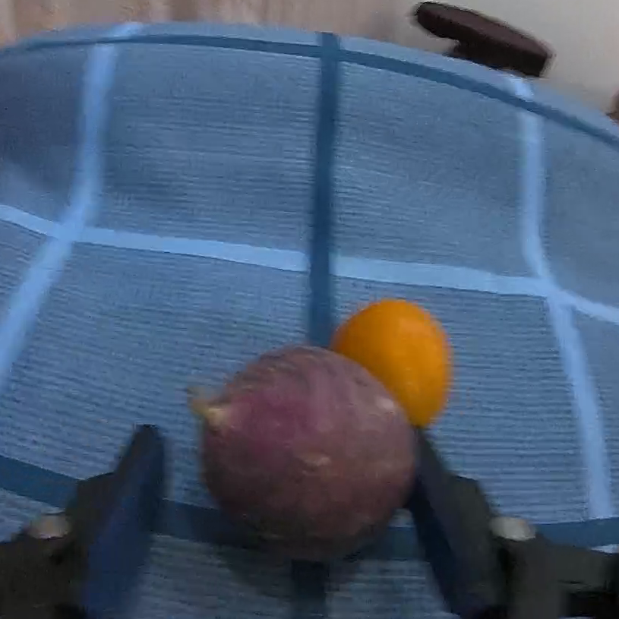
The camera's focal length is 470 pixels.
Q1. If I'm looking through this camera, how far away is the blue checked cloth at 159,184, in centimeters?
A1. about 18.9 centimeters

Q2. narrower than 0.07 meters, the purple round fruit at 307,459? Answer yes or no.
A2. yes

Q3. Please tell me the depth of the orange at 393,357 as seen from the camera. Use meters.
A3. about 0.121 meters

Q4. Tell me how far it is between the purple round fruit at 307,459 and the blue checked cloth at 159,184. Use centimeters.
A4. about 14.4 centimeters

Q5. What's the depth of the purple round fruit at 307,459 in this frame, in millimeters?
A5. about 85 millimeters

